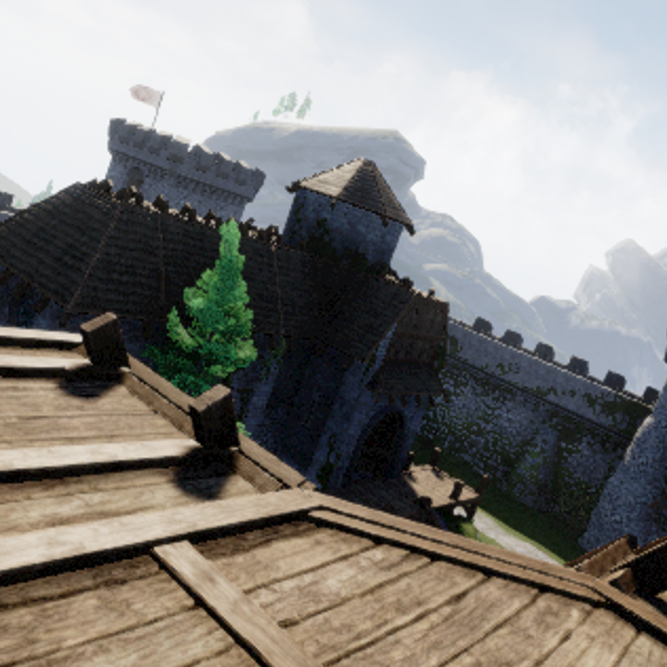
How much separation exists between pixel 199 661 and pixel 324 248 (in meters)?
28.1

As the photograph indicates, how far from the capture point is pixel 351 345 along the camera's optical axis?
28289 millimetres

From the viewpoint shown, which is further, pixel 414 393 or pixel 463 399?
pixel 463 399

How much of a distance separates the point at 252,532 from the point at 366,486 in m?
27.6

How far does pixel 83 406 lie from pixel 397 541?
2515 millimetres

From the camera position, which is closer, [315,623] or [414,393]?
[315,623]

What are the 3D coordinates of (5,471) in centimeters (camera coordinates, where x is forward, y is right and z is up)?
(369, -179, -74)

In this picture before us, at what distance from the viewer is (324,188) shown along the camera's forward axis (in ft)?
99.8

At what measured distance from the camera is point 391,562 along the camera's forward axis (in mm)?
4464

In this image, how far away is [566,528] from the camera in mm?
49112

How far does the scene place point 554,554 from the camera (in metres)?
43.3

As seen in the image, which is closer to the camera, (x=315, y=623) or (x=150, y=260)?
(x=315, y=623)

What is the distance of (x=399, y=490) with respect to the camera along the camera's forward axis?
1260 inches

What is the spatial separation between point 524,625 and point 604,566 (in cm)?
166

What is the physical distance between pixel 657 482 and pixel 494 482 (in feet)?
42.8

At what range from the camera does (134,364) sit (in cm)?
623

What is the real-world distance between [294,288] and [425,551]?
23916 millimetres

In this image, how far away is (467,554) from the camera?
16.0 feet

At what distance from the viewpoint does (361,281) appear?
30.1 m

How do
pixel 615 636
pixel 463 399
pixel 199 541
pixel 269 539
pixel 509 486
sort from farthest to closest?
pixel 463 399, pixel 509 486, pixel 615 636, pixel 269 539, pixel 199 541

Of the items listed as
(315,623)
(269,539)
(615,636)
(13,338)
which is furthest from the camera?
(13,338)

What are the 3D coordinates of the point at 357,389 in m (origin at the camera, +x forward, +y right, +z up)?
(28.06, 0.98, -2.23)

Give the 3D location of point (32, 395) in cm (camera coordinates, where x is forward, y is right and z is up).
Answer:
(495, -221, -44)
